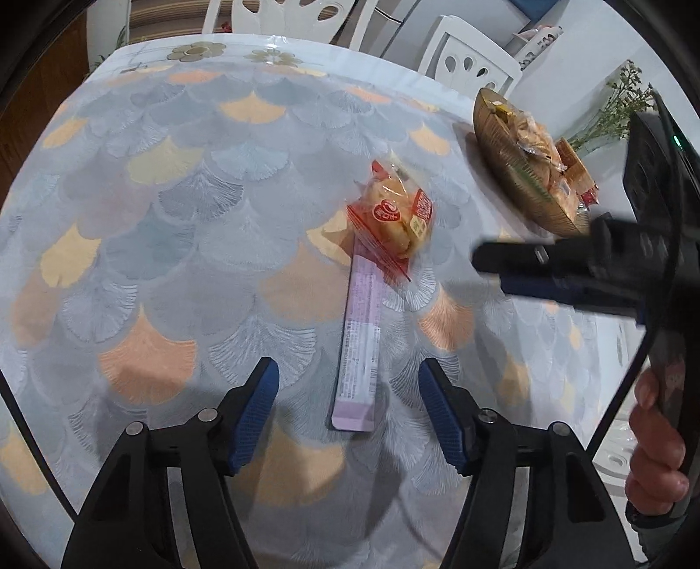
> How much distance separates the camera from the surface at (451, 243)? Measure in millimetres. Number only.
210
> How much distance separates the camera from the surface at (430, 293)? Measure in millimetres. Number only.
183
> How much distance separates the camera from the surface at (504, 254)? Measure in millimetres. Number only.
107
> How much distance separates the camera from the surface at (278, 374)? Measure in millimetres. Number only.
113
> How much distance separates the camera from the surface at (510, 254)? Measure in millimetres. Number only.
104
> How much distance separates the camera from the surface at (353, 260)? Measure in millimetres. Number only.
165
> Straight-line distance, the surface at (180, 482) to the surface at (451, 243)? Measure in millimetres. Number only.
249
